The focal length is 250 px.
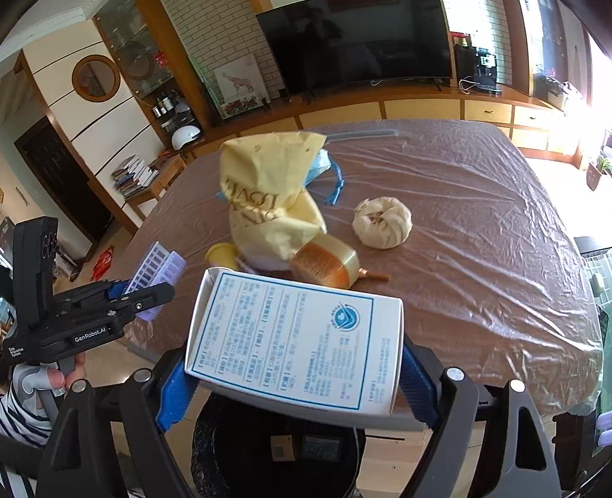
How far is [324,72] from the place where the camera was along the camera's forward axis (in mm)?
1388

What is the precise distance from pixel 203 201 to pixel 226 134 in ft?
4.973

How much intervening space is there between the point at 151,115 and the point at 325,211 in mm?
2378

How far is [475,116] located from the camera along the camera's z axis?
1218 mm

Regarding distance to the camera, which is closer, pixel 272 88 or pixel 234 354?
pixel 234 354

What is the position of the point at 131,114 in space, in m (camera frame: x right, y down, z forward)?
(-1.528, -1.221, 1.529)

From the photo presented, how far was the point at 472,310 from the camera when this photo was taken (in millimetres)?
159

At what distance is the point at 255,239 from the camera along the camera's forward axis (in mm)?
214

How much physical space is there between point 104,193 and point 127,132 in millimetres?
586

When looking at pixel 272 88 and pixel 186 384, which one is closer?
pixel 186 384

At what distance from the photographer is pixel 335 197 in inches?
11.20

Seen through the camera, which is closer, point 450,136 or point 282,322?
point 282,322

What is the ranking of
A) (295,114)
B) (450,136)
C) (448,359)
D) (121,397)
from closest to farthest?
(121,397), (448,359), (450,136), (295,114)

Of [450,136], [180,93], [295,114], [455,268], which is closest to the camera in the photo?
[455,268]

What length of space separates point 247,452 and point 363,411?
41.1 centimetres

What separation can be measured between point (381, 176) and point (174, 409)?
30.5 cm

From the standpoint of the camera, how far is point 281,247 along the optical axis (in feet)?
0.719

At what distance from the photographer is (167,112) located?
5.755ft

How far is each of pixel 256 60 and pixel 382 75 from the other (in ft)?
3.297

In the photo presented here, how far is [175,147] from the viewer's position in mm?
1765

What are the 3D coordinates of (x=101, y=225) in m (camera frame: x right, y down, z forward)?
(-2.592, -0.348, 2.321)

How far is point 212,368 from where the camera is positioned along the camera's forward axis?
7.8cm

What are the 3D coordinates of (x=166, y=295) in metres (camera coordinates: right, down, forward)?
(-0.121, 0.039, 0.186)
